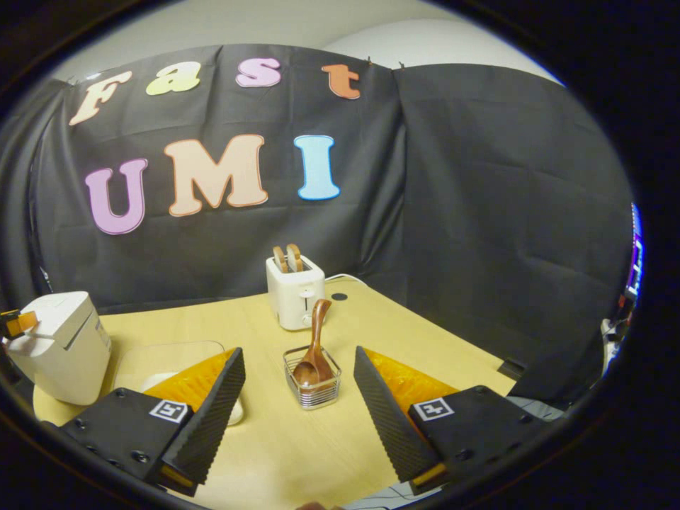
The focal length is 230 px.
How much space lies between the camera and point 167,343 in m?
0.195

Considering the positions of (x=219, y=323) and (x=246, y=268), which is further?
(x=246, y=268)

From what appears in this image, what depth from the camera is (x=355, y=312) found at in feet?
1.030

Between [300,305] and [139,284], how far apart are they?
0.313 metres

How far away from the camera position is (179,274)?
0.318 metres

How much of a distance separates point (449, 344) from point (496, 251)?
22.2 centimetres

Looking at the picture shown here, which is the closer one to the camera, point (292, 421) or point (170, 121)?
point (292, 421)

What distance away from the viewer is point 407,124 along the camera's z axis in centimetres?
43.6

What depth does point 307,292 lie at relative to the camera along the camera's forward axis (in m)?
0.242

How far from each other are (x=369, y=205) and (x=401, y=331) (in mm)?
290

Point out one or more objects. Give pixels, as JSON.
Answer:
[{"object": "light wooden tabletop", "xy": [288, 439]}]

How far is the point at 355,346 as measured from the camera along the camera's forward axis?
238mm

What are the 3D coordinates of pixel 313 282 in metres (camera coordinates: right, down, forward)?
(-0.029, 0.035, 0.248)

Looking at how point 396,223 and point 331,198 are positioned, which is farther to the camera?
point 396,223

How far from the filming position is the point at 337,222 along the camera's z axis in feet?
1.380

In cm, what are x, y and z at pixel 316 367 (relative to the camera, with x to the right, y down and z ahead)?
(-1.4, 9.3, 14.5)

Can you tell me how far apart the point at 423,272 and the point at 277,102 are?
1.615ft

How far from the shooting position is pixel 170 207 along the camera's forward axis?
0.913 ft
